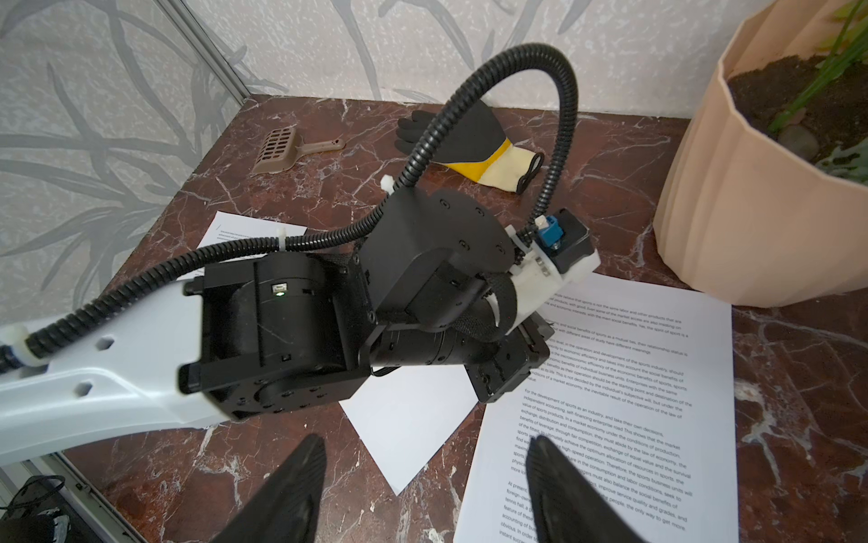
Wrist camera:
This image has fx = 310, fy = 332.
Is the black-and-yellow glove sitting left or right of the fingertips?
A: right B: left
=> A
By how much should the gripper move forward to bring its tips level with the black-and-yellow glove?
A: 81.1 centimetres B: 11.0 centimetres C: 21.5 centimetres D: 41.7 centimetres
=> D
